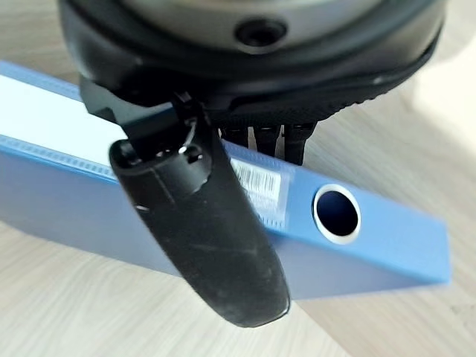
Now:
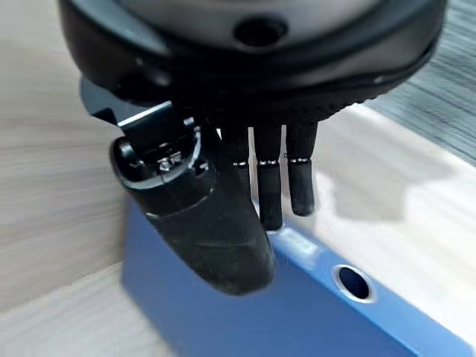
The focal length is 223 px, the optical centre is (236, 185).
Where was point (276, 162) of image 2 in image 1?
moved
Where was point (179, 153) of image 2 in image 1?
moved
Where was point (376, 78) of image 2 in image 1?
on the gripper
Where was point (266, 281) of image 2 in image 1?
on the gripper
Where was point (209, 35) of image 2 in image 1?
on the gripper
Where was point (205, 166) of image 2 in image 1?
moved
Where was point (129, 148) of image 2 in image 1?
on the gripper
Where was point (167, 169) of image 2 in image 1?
moved
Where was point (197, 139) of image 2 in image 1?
moved
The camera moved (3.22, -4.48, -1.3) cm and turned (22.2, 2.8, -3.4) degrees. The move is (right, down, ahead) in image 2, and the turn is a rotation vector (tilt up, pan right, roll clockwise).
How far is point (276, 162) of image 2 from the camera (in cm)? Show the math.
Match in image 1: it moved, so can't triangulate
Estimated depth ≈ 13.5 cm
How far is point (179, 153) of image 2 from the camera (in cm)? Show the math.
Match in image 1: it moved, so can't triangulate
Estimated depth ≈ 5.7 cm
